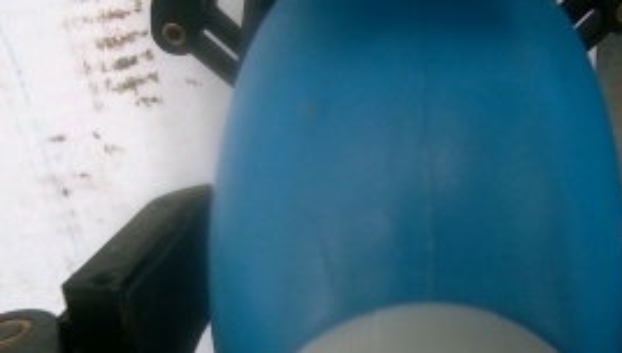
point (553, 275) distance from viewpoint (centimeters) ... 6
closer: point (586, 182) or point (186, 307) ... point (586, 182)
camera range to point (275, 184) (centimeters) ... 7
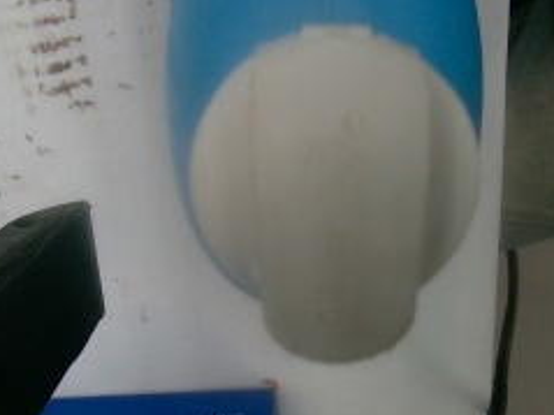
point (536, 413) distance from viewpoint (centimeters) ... 112
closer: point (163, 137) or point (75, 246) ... point (75, 246)
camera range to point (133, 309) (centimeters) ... 32
